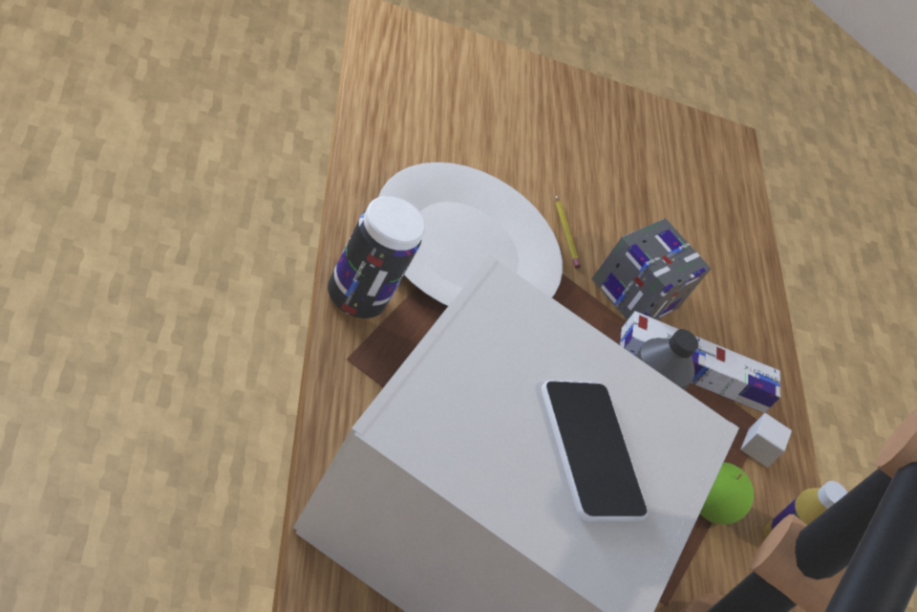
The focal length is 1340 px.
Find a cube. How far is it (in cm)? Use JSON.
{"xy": [766, 440], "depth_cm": 156.4}
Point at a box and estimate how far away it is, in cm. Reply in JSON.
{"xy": [650, 272], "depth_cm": 160.1}
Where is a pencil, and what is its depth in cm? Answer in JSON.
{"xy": [567, 233], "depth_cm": 170.3}
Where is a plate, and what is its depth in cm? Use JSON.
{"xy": [473, 229], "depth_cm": 164.3}
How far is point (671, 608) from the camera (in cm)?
140.7
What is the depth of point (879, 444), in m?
3.144
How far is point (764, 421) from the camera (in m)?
1.580
